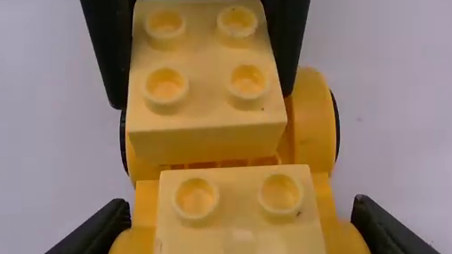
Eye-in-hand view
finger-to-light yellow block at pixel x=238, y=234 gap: 3.0 cm
